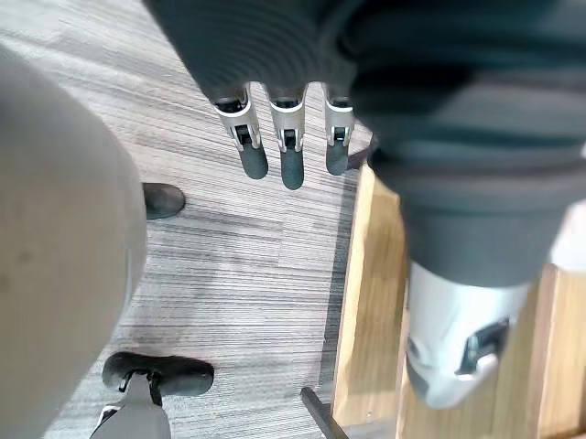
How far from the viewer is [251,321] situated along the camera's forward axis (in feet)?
1.92

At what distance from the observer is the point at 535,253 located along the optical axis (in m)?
0.07

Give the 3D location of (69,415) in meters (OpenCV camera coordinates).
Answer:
(-0.390, 0.317, 0.461)

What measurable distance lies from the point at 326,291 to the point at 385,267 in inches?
6.05

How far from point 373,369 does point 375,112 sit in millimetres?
613

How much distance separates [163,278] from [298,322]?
0.982ft

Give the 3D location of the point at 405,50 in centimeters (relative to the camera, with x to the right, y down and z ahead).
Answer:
(2.0, -3.3, 5.2)

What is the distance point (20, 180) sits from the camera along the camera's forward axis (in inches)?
4.98

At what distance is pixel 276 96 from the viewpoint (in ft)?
0.37

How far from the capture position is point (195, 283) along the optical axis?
1.770ft

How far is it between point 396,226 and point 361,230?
8.3cm

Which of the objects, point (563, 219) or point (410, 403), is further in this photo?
point (410, 403)

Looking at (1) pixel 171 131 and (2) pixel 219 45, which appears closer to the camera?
(2) pixel 219 45

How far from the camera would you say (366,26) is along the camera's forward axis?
0.05 meters

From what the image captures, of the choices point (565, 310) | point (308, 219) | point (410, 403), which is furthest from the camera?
point (308, 219)

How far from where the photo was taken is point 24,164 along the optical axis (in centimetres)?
13.0

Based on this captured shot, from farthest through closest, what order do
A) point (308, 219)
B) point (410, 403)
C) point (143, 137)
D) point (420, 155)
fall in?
1. point (308, 219)
2. point (143, 137)
3. point (410, 403)
4. point (420, 155)

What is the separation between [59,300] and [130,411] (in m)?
0.33

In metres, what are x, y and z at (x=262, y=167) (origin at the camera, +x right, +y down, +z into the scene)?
(-0.024, -0.037, 0.169)

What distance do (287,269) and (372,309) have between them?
19.9 centimetres

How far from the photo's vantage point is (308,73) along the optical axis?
7.6 cm

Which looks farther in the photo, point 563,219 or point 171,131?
point 171,131

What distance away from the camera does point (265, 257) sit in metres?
0.60
